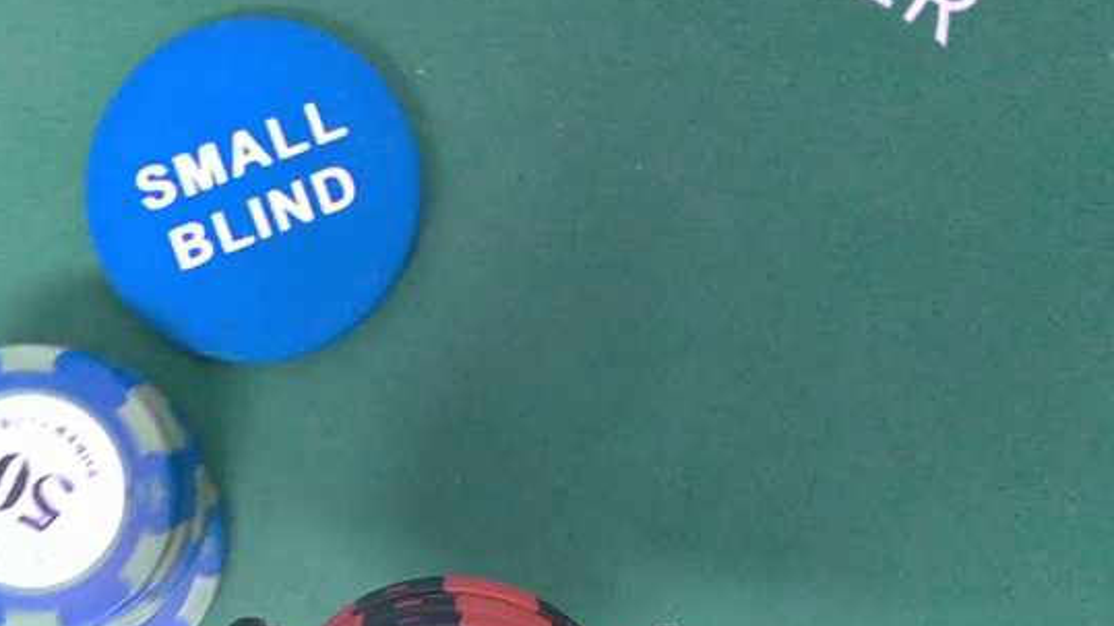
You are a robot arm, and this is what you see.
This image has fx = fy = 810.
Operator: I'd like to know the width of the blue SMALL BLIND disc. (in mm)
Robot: 47
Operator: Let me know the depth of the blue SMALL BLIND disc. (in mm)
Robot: 114
